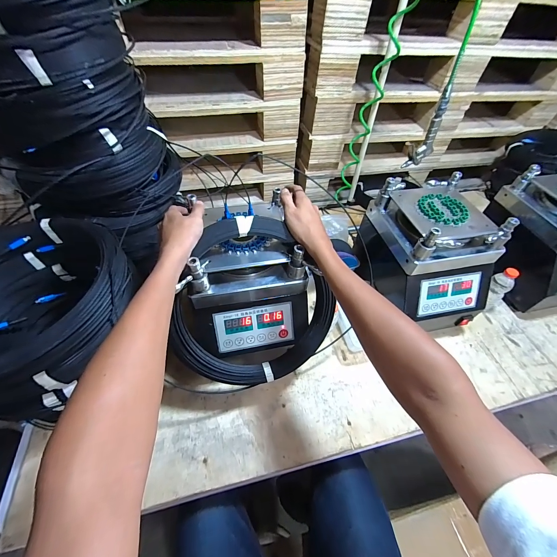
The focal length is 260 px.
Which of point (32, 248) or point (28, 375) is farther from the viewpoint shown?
point (32, 248)

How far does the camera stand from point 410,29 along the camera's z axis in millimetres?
964

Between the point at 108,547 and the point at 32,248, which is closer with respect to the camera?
the point at 108,547

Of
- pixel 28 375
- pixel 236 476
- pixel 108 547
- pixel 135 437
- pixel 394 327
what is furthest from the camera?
pixel 236 476

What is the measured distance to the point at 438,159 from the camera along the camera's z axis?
3.527ft

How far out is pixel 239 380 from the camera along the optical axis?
1.603 feet

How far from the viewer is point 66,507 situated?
0.171m

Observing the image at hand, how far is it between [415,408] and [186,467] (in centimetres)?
43.8

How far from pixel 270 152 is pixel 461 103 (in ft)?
2.282

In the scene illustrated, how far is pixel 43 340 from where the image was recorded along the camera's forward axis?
0.346 m

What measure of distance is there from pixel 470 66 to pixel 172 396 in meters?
1.308

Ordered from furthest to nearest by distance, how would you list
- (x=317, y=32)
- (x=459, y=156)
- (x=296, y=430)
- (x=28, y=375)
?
(x=459, y=156), (x=317, y=32), (x=296, y=430), (x=28, y=375)

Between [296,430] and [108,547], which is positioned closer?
[108,547]

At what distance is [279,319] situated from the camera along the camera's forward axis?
0.518m

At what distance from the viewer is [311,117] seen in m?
0.848

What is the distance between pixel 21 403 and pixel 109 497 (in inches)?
11.79

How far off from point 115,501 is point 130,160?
23.07 inches

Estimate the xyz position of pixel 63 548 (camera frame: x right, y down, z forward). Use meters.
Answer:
(-0.130, 0.163, 0.157)

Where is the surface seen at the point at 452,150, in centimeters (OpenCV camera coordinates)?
(79.6, -58.6, 119.0)

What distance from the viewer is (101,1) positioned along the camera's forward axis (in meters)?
0.430

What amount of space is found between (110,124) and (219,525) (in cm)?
79.8

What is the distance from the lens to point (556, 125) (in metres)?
1.060

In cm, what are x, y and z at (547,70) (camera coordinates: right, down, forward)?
(94.7, -73.5, 91.5)
